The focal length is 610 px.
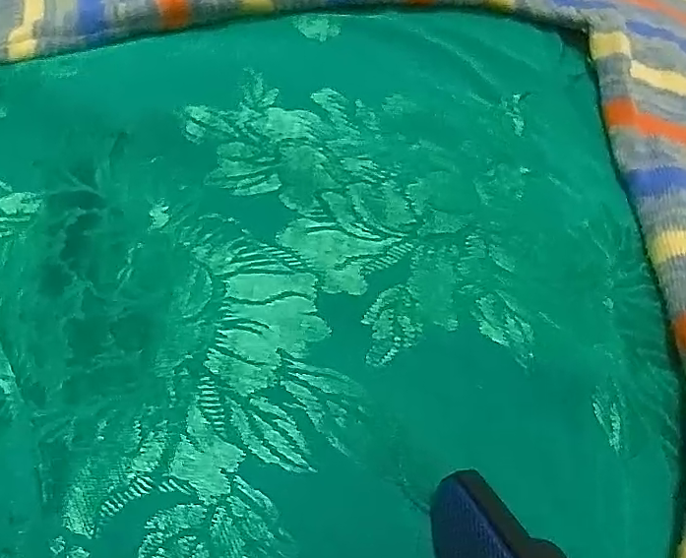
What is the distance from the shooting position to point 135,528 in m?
0.105

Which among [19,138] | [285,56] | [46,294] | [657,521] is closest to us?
[657,521]

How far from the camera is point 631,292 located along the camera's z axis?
14.3 centimetres

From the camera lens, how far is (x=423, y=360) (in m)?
0.129

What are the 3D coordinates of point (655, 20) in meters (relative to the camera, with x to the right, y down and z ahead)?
(0.140, -0.106, 0.216)

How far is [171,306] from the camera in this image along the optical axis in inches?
5.24

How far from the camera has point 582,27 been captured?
202 mm

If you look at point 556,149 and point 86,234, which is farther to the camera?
point 556,149

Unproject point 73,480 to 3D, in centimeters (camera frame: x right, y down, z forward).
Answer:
(-5.3, 4.1, 10.9)

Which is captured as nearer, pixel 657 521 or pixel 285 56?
pixel 657 521

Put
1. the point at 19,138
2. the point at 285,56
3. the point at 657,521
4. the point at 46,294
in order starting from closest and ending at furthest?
the point at 657,521
the point at 46,294
the point at 19,138
the point at 285,56

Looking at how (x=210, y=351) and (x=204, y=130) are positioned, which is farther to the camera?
(x=204, y=130)

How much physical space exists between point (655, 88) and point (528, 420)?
13.7 cm

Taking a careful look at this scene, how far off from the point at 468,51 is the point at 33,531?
18.7cm

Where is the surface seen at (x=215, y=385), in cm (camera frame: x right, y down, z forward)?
(-2.7, 2.2, 12.4)

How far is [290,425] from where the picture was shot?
12.0 cm

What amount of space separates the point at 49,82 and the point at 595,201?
17.3cm

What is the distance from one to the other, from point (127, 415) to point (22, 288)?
45mm

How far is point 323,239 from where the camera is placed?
0.146m

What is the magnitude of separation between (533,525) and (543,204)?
8.3 centimetres

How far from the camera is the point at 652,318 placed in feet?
0.457

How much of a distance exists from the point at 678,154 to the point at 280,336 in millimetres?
139

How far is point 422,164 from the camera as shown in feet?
0.528
